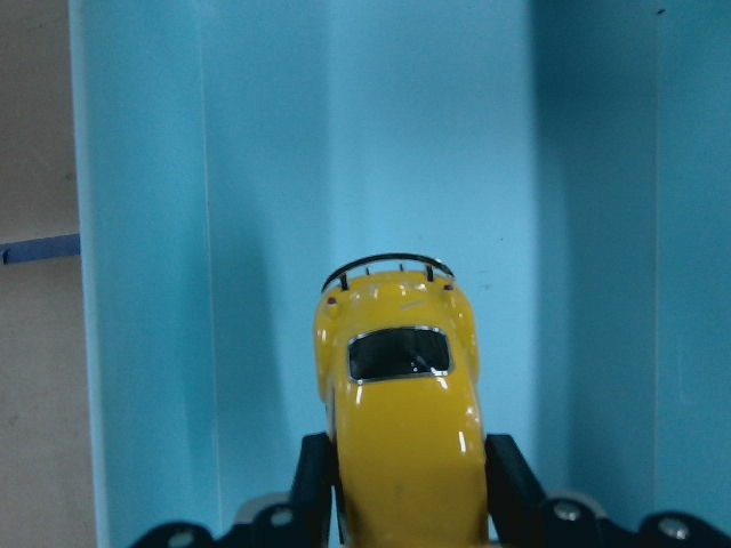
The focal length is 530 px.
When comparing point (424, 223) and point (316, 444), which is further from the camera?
point (424, 223)

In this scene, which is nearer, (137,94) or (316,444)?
(316,444)

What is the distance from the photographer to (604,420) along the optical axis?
26.5 cm

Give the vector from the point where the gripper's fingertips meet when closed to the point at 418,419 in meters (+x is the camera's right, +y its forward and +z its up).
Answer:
(0.001, -0.027, 0.021)

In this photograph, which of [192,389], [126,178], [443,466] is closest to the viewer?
[443,466]

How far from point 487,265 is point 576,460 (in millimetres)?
108

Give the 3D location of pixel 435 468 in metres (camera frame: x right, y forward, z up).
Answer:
(0.017, 0.131, -0.048)

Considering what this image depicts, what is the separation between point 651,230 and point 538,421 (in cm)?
10.9

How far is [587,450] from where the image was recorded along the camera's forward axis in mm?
266

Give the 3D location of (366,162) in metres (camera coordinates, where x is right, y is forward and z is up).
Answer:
(-0.001, 0.255, 0.053)

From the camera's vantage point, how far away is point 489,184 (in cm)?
25.7

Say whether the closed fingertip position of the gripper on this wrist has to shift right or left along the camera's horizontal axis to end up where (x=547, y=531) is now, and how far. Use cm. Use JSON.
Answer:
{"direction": "right", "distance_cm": 2.4}

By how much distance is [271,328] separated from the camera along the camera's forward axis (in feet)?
0.838

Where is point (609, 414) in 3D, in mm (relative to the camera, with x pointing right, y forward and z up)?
(121, 265, -70)

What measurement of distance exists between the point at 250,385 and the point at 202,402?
2.3 cm

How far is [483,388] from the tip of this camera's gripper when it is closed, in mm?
112

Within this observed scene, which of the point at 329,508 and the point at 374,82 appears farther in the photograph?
the point at 374,82

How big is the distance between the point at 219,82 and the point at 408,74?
8.9 centimetres

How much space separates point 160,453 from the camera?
0.205 meters

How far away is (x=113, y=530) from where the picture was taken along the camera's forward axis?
0.173 meters

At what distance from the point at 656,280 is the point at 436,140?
5.03 inches

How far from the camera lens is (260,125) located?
0.252m

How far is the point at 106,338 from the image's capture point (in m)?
0.169

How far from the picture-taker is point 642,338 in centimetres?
26.3

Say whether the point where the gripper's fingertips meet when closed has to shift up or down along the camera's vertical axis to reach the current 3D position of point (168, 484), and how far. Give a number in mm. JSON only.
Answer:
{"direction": "down", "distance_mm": 26}

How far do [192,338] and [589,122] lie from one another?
0.212 m

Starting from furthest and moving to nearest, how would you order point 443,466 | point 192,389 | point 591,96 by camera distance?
point 591,96
point 192,389
point 443,466
